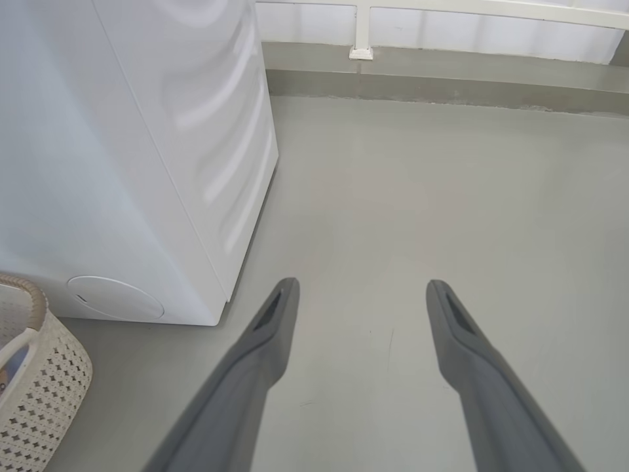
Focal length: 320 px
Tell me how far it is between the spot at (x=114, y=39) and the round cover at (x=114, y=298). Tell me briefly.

They're about 280 mm apart.

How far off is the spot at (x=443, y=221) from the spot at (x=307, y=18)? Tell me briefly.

It's about 725 mm.

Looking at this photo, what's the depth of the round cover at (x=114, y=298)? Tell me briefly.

The round cover at (x=114, y=298) sits about 393 mm away.

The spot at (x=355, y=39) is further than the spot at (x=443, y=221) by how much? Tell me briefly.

The spot at (x=355, y=39) is 344 mm farther back.

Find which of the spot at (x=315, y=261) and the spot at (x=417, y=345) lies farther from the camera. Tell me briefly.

The spot at (x=315, y=261) is deeper.

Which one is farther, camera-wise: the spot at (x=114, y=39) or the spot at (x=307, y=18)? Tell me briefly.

That's the spot at (x=307, y=18).

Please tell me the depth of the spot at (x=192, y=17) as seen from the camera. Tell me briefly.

Depth: 313 mm.

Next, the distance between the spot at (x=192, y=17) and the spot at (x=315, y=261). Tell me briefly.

Straight line: 336 mm.

